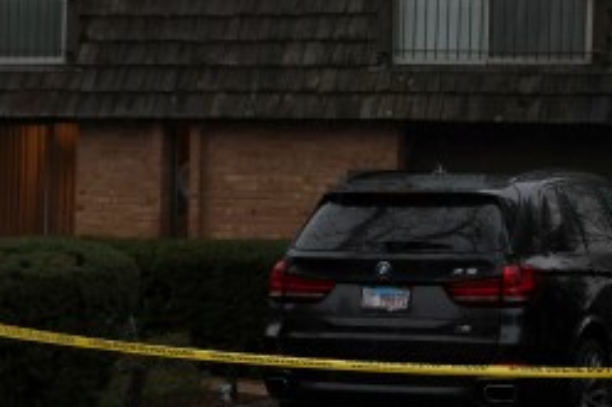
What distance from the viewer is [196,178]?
1930 centimetres

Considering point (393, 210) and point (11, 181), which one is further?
point (11, 181)

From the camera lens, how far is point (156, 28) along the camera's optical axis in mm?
19461

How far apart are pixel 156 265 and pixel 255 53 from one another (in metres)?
2.65

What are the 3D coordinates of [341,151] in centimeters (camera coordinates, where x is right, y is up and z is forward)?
(34, 49, 1875)

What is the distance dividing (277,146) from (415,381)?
7.57 m

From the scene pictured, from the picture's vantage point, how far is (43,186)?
2157 centimetres

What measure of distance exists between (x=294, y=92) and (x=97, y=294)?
6383mm

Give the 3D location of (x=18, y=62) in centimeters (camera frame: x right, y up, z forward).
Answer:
(-292, 143, 2009)

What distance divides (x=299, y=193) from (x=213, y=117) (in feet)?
3.63

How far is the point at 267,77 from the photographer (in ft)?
61.7

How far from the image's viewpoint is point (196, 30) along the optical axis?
19288 millimetres

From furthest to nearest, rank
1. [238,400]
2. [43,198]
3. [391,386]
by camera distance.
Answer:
[43,198] > [238,400] > [391,386]

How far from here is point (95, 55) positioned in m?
19.6

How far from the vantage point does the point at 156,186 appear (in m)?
19.5

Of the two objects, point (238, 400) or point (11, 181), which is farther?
point (11, 181)

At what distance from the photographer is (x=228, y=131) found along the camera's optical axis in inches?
755

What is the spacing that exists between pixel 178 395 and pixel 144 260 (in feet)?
8.01

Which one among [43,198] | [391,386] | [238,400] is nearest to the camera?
[391,386]

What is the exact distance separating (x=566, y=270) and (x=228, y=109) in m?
7.13

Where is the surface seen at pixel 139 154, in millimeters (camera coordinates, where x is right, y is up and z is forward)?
(-1652, 491, 19613)

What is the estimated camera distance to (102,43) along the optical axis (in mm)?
19644

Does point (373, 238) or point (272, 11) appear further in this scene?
point (272, 11)
